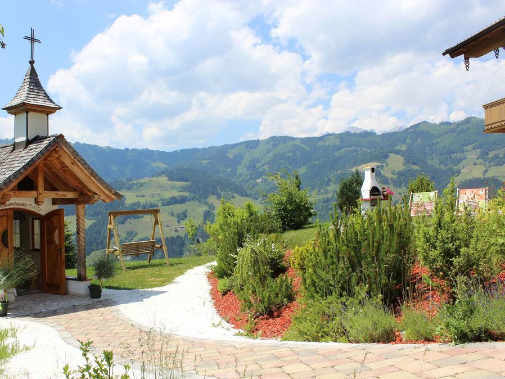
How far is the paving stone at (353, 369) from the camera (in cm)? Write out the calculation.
Endpoints: (338, 371), (364, 365)
Real span ≈ 24.6 cm
Span in the image = √((364 - 338)² + (371 - 365)²) = 27 px
Focal length ≈ 430 px
Distance from the camera = focal length × real span / span in the image = 430 × 24.6 / 27 = 391.8 cm
